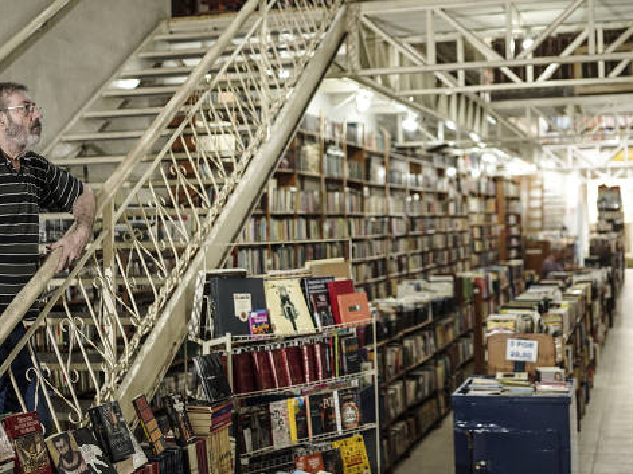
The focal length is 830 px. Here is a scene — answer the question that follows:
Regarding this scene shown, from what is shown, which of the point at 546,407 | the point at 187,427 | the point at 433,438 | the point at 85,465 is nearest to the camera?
the point at 85,465

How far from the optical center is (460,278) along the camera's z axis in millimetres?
9486

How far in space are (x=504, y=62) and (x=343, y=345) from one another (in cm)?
300

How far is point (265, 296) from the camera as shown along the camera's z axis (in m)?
4.28

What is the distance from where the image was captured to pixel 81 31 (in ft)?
21.3

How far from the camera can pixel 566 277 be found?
11.6 m

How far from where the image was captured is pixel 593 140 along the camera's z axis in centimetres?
1517

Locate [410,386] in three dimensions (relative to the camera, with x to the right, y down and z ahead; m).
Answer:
(0.84, 1.33, 7.39)

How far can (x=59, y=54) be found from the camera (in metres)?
6.17

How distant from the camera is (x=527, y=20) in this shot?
775 centimetres

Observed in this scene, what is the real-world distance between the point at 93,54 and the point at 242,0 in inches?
86.3

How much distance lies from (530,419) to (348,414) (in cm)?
136

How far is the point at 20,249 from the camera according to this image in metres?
3.32

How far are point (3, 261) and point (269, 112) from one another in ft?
8.42

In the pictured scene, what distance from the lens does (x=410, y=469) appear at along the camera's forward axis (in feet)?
22.6

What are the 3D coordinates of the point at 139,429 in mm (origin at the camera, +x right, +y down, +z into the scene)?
(-803, 875, 3867)

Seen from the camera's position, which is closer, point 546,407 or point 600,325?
point 546,407

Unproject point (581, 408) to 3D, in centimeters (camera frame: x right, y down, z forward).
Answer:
(260, 169, 800)

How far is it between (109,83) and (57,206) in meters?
3.19

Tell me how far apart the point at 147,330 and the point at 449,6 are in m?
4.08

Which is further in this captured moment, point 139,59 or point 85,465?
point 139,59

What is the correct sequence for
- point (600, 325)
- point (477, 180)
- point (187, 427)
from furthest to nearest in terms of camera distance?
1. point (477, 180)
2. point (600, 325)
3. point (187, 427)

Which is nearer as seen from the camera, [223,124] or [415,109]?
[223,124]
